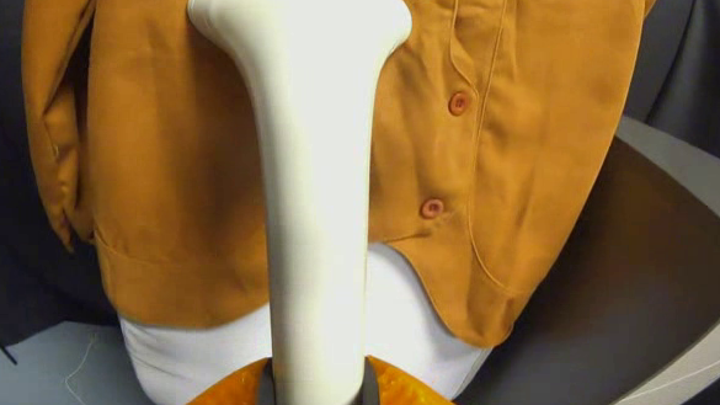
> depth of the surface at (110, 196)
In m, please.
It's about 0.213 m away.
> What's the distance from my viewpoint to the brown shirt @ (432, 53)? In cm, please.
Depth: 21.3 cm.
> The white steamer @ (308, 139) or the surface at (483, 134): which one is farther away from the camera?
The surface at (483, 134), I'd say.
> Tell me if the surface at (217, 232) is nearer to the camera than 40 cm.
yes
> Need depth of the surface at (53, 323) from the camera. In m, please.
About 0.804 m.
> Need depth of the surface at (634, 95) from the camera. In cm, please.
Approximately 80.0 cm.
